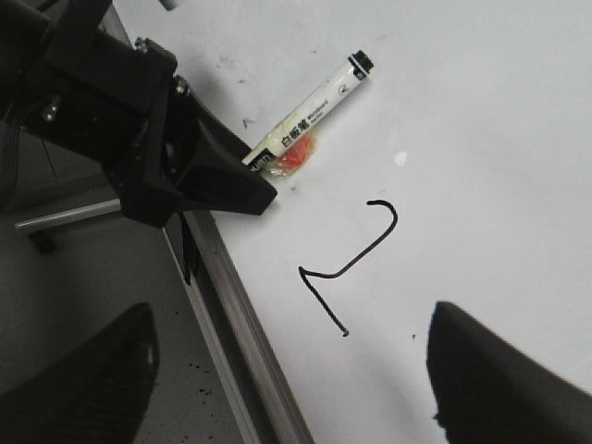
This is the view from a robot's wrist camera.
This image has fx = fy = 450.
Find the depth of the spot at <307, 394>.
26.2 cm
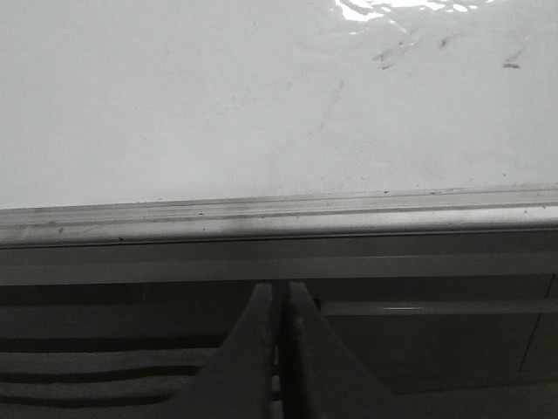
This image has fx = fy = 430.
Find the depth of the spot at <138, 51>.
24.4 cm
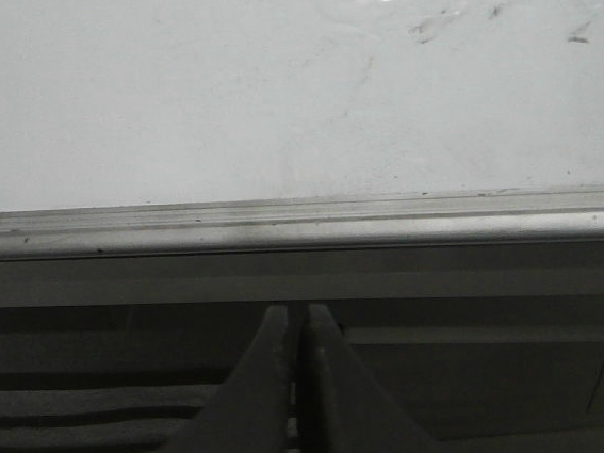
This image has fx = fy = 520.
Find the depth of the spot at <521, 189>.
21.7 cm
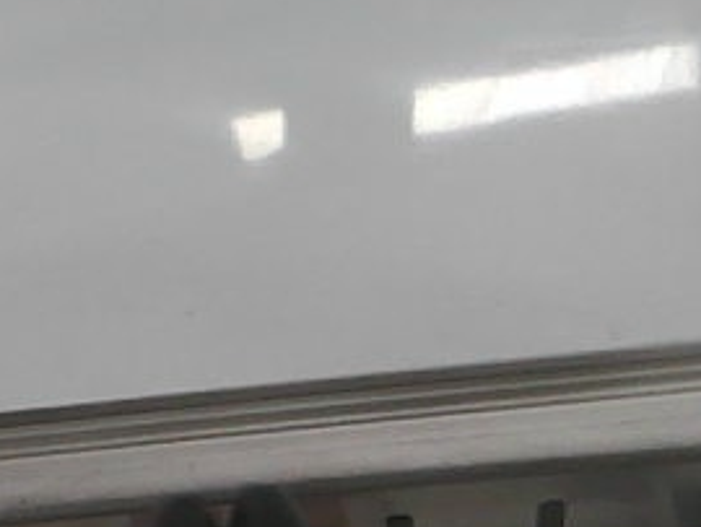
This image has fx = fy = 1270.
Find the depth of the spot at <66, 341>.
22.0 cm
